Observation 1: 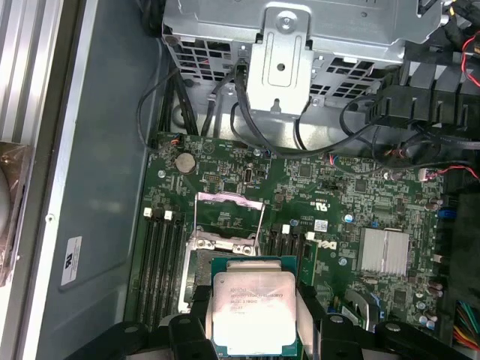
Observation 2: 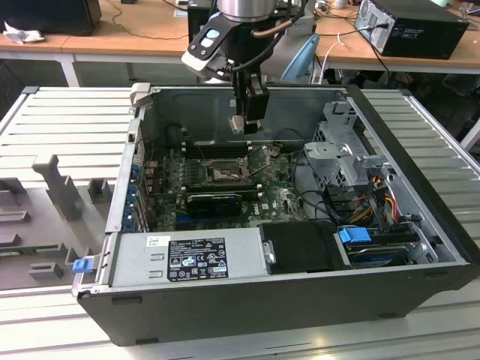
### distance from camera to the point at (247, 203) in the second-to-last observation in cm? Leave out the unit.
30.3

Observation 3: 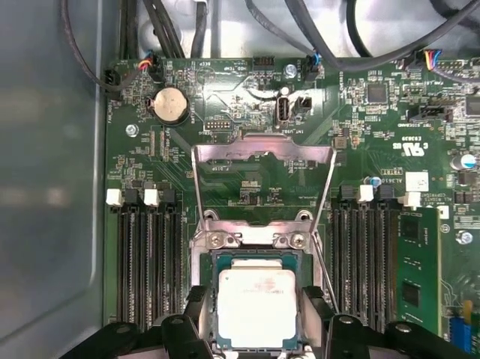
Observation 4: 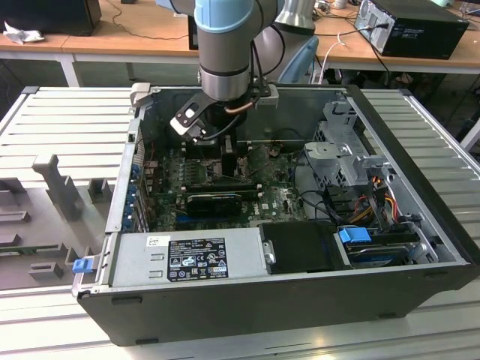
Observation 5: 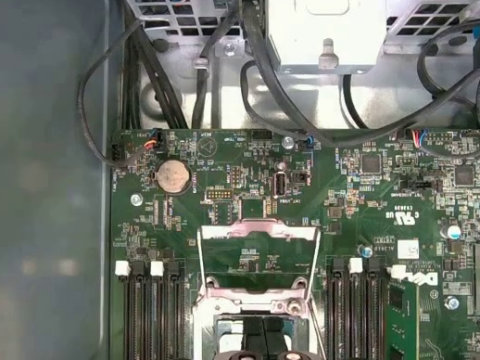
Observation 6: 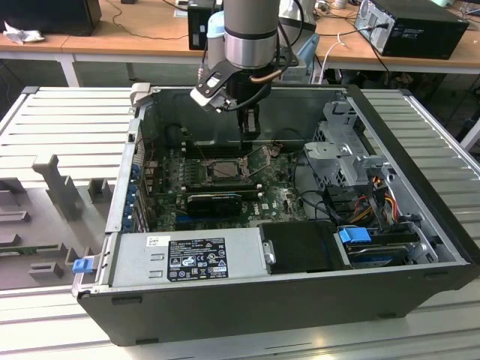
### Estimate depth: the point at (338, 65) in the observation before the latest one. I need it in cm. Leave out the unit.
15.2

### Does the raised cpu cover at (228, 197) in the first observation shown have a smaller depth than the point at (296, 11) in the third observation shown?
no

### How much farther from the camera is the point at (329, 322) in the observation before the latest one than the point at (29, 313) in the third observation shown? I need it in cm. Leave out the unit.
10.1

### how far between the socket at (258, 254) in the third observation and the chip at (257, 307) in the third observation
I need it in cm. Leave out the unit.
2.9

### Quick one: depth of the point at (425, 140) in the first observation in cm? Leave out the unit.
28.6

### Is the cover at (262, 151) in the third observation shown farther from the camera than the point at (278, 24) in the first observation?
no

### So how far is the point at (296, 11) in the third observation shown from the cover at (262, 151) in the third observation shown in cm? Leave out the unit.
7.4

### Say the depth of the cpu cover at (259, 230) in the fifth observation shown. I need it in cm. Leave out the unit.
22.6

